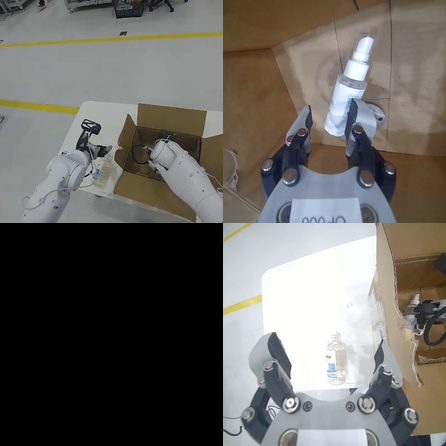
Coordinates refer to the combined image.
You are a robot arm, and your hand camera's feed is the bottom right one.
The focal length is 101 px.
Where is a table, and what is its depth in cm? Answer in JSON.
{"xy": [304, 296], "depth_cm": 44.4}
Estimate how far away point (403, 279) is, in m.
0.28
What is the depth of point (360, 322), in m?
0.39
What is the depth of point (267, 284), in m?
0.49
